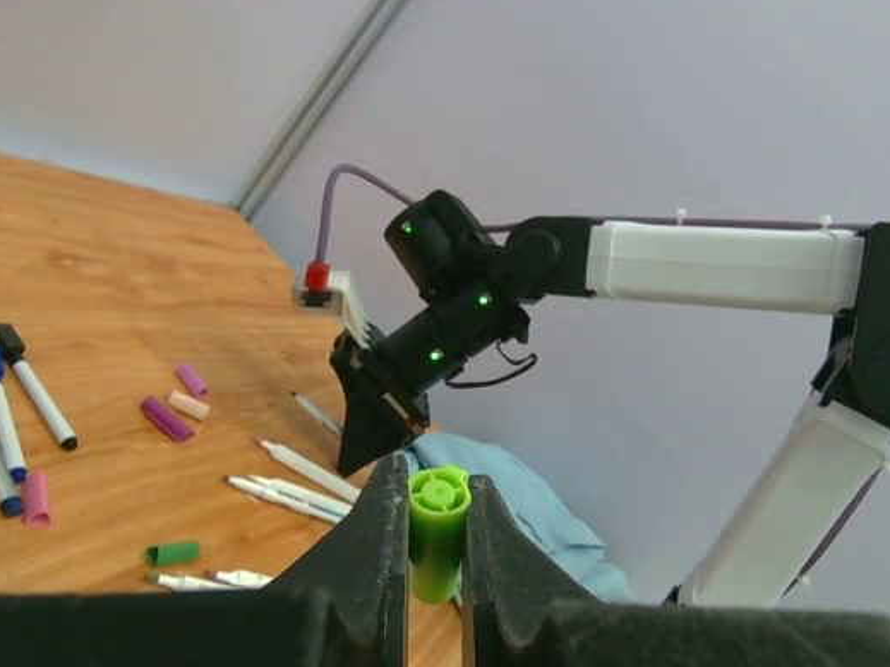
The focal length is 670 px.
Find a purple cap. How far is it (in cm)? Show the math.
Location: (160, 414)
Edges: (144, 400), (186, 438)
Size in the image = sqrt((186 - 144)^2 + (438 - 400)^2) = 57 px
True size: about 4.1 cm
Distance from the camera = focal length * true size / size in the image = 670 * 4.1 / 57 = 48.2 cm
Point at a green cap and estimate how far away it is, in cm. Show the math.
Location: (438, 491)
Edges: (439, 467), (442, 601)
Size in the image = sqrt((442 - 439)^2 + (601 - 467)^2) = 134 px
True size: about 2.6 cm
Distance from the camera = focal length * true size / size in the image = 670 * 2.6 / 134 = 13.0 cm
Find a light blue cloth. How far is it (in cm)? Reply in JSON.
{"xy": [563, 537], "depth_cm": 75.0}
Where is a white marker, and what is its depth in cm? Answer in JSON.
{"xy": [326, 479], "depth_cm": 57.1}
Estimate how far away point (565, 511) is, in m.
0.809
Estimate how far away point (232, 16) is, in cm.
72.1
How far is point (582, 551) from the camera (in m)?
0.753
